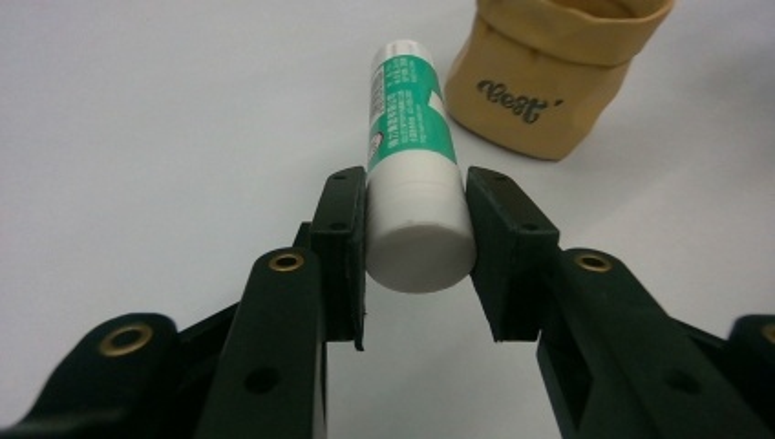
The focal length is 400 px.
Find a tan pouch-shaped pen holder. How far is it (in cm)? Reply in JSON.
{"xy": [551, 50], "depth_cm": 16.1}
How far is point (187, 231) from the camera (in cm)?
17.7
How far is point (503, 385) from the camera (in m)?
0.14
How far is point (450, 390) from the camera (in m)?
0.14
